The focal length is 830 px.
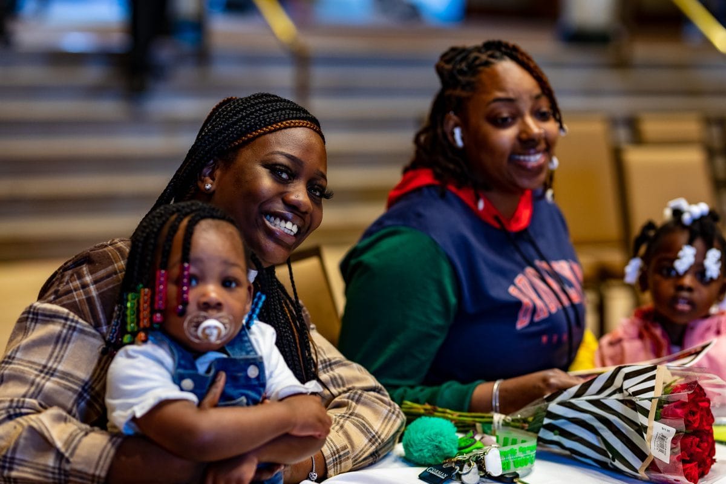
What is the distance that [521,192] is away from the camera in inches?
83.6

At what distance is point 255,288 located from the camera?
1.39 meters

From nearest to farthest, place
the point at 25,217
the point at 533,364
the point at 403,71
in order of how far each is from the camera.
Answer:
the point at 533,364
the point at 25,217
the point at 403,71

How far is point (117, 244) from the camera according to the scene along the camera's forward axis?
4.53ft

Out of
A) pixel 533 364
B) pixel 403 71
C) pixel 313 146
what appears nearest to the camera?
pixel 313 146

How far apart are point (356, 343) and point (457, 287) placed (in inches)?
10.5

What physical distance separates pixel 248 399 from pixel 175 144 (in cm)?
483

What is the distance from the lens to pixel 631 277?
2.33m

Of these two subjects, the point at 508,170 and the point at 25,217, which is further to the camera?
the point at 25,217

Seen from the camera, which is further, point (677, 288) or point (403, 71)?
point (403, 71)

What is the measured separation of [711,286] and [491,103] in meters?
0.76

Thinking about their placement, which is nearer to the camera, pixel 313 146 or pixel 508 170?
pixel 313 146

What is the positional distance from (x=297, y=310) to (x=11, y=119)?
182 inches

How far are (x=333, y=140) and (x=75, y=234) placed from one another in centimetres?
197

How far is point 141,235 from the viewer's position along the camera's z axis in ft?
4.00

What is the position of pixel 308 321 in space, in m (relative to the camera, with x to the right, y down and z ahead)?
(-0.11, 0.16, 1.67)

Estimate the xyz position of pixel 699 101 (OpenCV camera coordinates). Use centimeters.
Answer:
(284, -119, 701)

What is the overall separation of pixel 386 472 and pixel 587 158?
132 inches

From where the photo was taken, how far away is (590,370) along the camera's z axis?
6.12 ft

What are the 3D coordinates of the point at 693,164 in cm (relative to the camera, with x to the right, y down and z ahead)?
(182, -42, 456)

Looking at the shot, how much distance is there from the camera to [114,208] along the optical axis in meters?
5.67

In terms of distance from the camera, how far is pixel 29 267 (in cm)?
526

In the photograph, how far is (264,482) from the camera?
1250 millimetres
